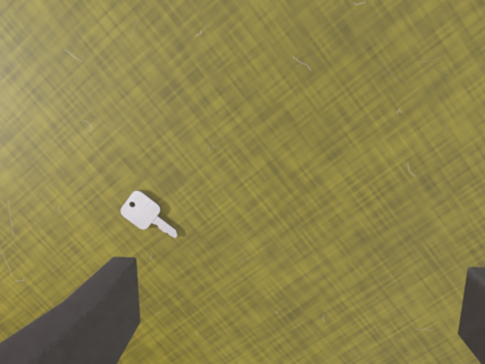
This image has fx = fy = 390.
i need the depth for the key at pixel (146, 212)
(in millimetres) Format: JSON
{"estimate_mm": 248}
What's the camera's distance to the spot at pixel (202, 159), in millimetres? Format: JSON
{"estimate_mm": 240}
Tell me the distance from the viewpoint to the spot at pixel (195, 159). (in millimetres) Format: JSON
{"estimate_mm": 240}
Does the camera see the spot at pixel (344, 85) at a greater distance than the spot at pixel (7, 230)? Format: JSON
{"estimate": false}
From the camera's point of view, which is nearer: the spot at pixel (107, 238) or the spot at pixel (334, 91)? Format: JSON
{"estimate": "spot at pixel (334, 91)"}
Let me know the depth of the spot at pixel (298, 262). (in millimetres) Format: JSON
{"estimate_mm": 252}
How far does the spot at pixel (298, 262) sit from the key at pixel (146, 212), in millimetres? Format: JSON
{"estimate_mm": 104}
